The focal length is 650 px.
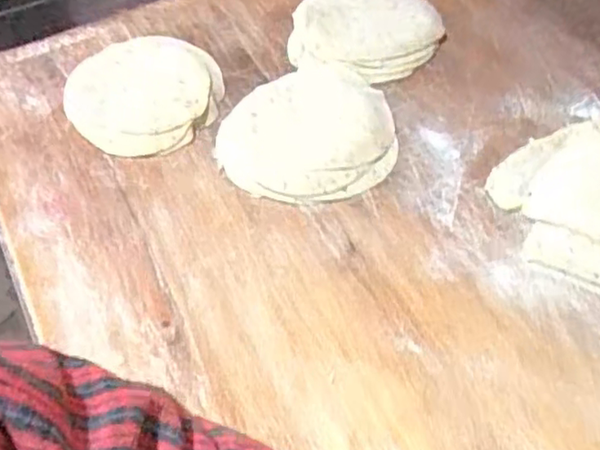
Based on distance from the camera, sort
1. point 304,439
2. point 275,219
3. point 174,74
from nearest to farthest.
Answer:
point 304,439
point 275,219
point 174,74

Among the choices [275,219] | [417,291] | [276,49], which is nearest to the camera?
[417,291]

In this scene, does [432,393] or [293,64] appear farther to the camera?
[293,64]

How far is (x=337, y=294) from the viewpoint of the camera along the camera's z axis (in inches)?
21.61

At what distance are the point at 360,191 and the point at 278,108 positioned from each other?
13.5 centimetres

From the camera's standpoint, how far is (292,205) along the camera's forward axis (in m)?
0.613

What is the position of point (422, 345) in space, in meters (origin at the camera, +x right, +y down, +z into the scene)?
(0.097, 0.096, 0.512)

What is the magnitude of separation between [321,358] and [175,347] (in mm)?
121

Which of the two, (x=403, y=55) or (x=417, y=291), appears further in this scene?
(x=403, y=55)

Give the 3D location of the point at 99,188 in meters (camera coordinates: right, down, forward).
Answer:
(-0.201, -0.037, 0.650)

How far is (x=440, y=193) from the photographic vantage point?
1.997 feet

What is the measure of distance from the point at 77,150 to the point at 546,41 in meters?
0.526

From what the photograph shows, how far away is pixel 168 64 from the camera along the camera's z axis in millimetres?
714

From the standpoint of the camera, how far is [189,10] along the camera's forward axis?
0.824 meters

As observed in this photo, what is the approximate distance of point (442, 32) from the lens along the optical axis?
28.79 inches

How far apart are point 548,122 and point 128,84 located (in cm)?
44.3

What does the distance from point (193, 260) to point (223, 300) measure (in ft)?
0.181

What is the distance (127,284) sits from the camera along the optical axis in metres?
0.572

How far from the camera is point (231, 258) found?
1.904ft

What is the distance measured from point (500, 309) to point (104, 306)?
0.335 metres

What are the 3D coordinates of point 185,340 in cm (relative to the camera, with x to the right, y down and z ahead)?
(-9.4, 9.5, 53.4)

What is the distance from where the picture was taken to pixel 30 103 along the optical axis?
29.37 inches

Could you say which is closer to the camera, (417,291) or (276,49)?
(417,291)
